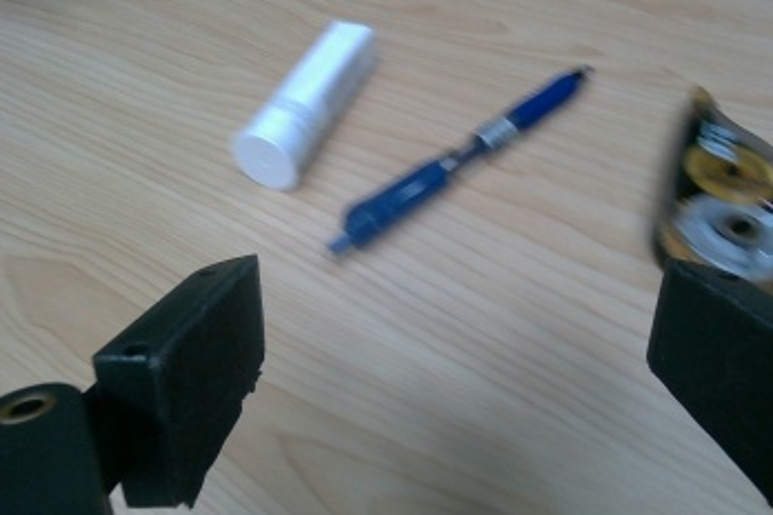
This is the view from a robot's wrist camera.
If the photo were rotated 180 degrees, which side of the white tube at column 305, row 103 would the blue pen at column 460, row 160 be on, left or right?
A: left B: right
A: left
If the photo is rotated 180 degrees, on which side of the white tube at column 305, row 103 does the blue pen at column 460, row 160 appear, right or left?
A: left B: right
A: left
